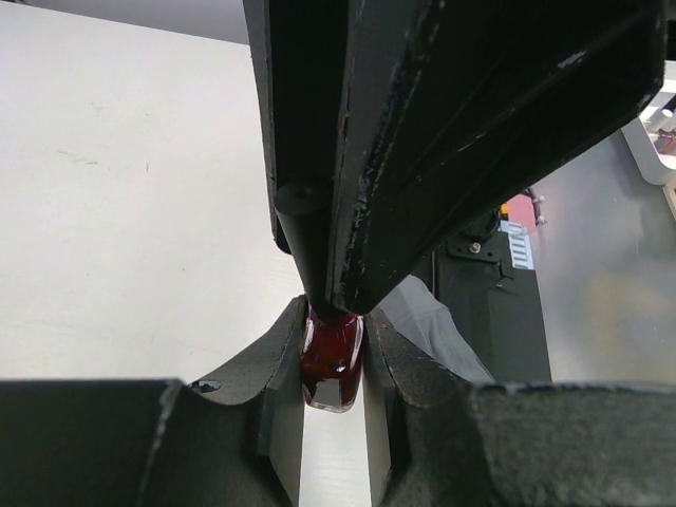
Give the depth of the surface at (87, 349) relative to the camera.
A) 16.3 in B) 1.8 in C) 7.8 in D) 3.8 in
A

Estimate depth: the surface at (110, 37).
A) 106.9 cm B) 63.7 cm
B

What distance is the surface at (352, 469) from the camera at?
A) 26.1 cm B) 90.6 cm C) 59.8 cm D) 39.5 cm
D

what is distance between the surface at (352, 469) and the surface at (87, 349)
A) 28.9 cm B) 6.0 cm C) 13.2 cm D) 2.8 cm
A

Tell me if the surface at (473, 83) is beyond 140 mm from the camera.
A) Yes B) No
B

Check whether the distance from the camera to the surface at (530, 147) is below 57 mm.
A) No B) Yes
A

